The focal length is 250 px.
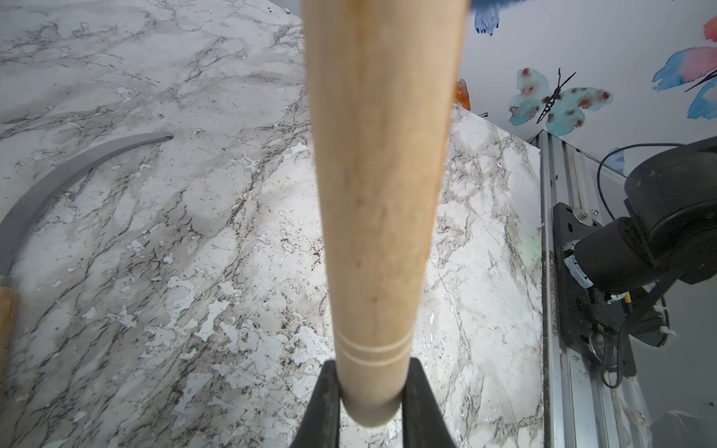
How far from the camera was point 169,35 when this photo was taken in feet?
1.108

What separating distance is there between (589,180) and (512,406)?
41.1cm

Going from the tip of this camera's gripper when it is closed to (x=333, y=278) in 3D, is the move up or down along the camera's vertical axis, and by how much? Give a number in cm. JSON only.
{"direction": "up", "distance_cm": 4.0}

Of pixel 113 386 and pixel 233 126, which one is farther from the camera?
pixel 233 126

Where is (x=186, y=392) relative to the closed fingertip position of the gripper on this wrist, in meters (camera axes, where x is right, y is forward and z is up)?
(-0.107, 0.057, -0.043)

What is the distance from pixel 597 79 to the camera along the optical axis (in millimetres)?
414

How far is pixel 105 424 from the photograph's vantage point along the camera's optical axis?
0.451ft

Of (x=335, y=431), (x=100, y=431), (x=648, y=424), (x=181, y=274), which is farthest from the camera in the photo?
(x=648, y=424)

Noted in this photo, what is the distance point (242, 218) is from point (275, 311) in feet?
0.281

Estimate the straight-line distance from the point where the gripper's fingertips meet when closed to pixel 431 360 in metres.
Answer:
0.129

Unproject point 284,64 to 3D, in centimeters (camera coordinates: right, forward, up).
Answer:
(-11.5, 37.6, 22.9)

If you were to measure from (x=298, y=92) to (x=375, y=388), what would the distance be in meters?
0.363

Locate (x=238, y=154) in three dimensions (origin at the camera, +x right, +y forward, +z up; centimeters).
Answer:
(-12.9, 26.1, 7.2)

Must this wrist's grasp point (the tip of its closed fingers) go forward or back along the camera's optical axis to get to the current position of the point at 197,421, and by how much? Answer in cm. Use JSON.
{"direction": "forward", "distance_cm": 5.2}

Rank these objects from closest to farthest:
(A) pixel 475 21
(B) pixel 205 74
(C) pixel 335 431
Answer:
1. (C) pixel 335 431
2. (B) pixel 205 74
3. (A) pixel 475 21

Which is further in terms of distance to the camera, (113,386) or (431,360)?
(431,360)

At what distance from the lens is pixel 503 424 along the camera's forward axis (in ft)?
0.625

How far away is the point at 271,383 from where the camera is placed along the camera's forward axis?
0.545 feet

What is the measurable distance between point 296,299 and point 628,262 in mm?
301

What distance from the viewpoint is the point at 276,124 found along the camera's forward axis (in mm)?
301

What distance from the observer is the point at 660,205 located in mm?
204

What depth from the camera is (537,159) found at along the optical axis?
425 millimetres

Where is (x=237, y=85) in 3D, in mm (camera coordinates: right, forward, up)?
(-159, 320, 170)

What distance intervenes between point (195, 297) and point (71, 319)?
6.6 centimetres

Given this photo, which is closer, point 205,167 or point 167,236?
point 167,236

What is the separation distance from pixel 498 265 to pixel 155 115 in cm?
39.1

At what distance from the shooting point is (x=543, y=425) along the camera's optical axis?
0.650 feet
